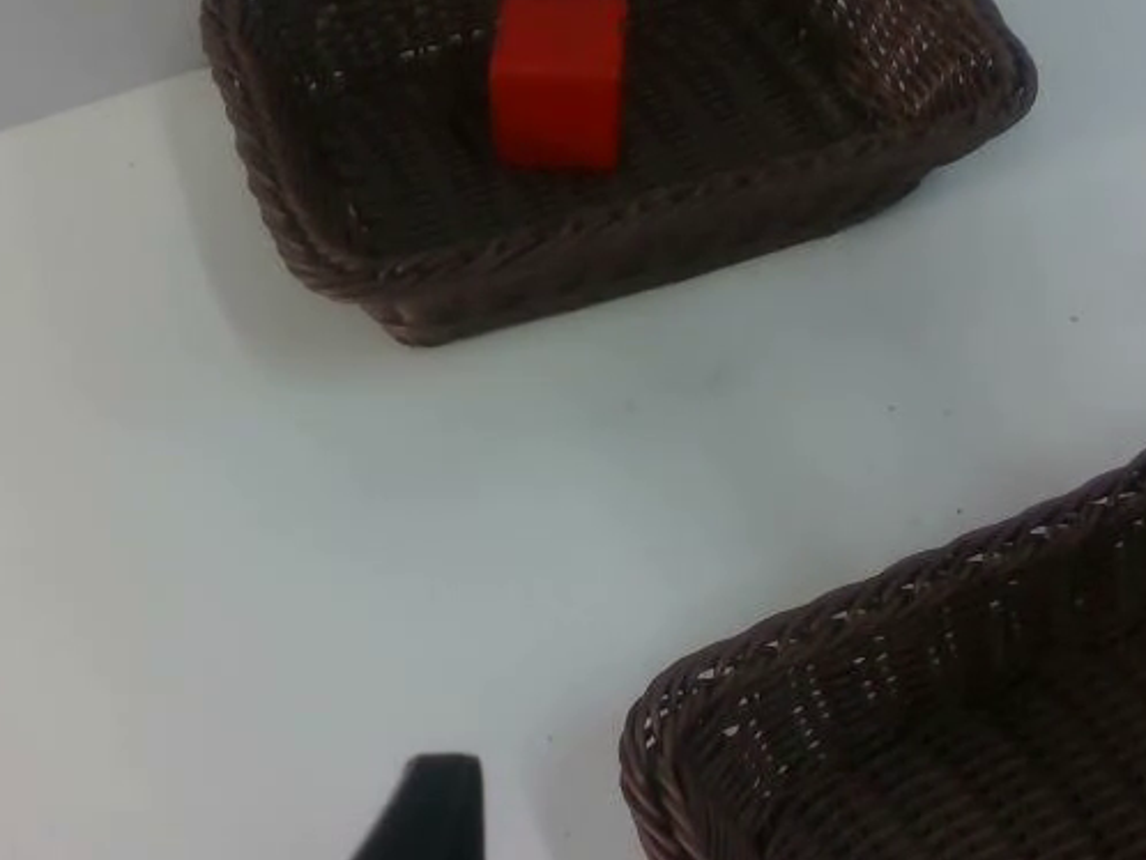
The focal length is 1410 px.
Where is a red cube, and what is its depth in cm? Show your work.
Position in the image: (555, 77)
Opposite edges: (488, 77), (619, 83)
Size in pixels = √((619 - 488)² + (83 - 77)²) = 131 px
True size ≈ 5.0 cm
Distance from the camera = focal length · true size / size in pixels = 1410 · 5.0 / 131 = 53.8 cm
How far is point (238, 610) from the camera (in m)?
0.492
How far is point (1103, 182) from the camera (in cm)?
59.6
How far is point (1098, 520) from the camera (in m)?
0.434
